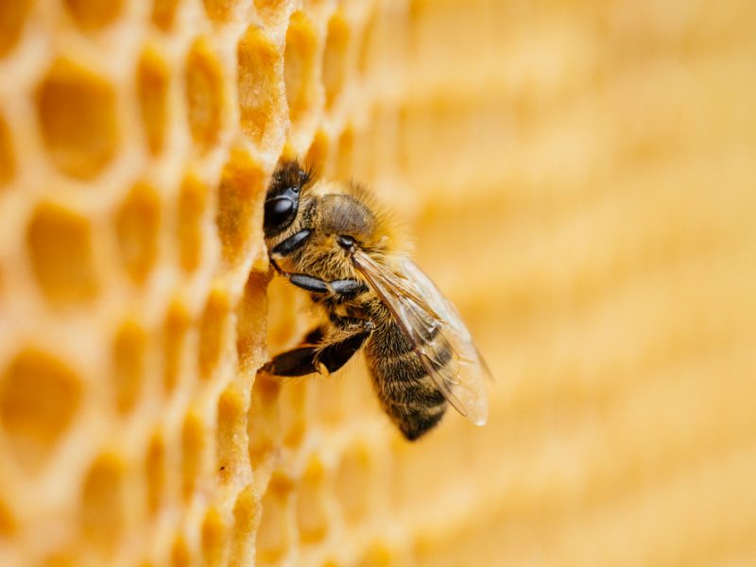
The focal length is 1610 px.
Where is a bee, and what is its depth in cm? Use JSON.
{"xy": [369, 302], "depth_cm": 7.3}
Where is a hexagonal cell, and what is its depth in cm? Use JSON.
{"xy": [261, 89], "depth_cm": 6.5}
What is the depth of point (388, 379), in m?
0.074
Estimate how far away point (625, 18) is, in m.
0.097
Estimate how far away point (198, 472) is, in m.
0.063
